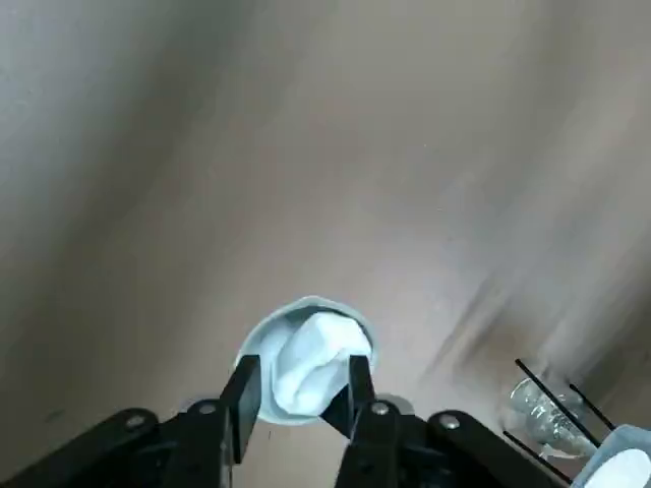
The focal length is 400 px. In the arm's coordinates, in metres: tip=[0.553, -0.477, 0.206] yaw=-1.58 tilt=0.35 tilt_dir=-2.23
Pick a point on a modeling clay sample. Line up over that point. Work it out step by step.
Modeling clay sample: at (308, 363)
Going straight down, the gripper lands at: (306, 377)
Error right in the picture ≈ 0.001 m
Error up in the picture ≈ 0.007 m
Picture right, in the arm's axes = (cos(yaw), sin(yaw)) = (cos(-1.58), sin(-1.58)) = (-0.009, -1.000)
Picture up, in the arm's axes = (-sin(yaw), cos(yaw)) = (1.000, -0.009)
Move = error right × picture right + error up × picture up = 0.001 × (-0.009, -1.000) + 0.007 × (1.000, -0.009) = (0.007, -0.001) m
New position = tip + move = (0.553, -0.477) + (0.007, -0.001) = (0.560, -0.478) m
Length of the move = √(0.007² + (-0.001)²) = 0.007 m
Lined up before the move (within 0.02 m)? 0.007 < 0.02, so yes
